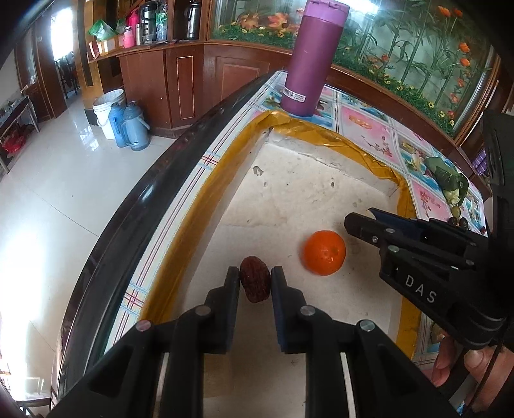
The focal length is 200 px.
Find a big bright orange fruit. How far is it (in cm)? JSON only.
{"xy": [323, 253], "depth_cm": 13.6}
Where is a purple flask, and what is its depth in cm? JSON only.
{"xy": [311, 83], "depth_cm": 24.1}
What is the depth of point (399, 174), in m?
0.18
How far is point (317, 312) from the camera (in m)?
0.07
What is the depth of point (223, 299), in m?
0.08
